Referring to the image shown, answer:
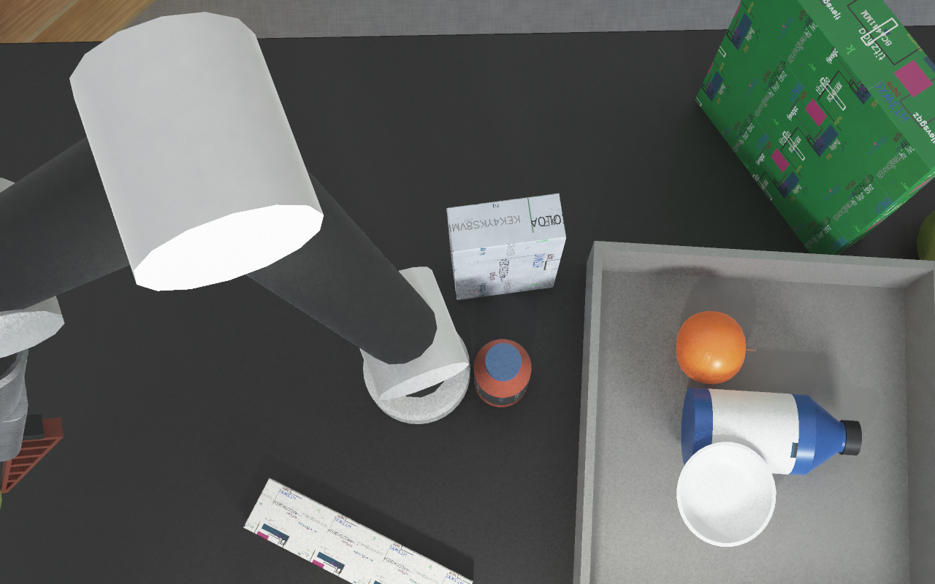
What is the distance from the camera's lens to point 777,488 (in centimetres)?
103.7

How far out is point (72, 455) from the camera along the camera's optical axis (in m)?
1.054

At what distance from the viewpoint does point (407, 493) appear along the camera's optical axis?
3.422 feet

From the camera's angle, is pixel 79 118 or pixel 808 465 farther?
pixel 79 118

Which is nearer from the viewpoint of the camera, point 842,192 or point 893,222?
point 842,192

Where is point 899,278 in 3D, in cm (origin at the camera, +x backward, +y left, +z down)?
(-104.4, -38.6, -1.2)

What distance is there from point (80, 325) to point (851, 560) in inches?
28.56

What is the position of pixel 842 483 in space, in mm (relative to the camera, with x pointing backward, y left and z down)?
(-1038, -333, 170)

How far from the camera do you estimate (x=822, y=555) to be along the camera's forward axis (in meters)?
1.024

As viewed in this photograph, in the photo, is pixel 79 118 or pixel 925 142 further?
pixel 79 118

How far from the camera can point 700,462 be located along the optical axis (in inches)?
38.59

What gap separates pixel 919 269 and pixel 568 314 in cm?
30.7

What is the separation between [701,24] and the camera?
2.109m

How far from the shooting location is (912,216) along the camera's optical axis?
1.096 m

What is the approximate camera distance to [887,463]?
3.416 ft

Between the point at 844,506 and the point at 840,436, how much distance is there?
0.077 m

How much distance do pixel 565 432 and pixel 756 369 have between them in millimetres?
184

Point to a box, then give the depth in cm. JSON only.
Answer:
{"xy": [340, 542], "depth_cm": 100.0}
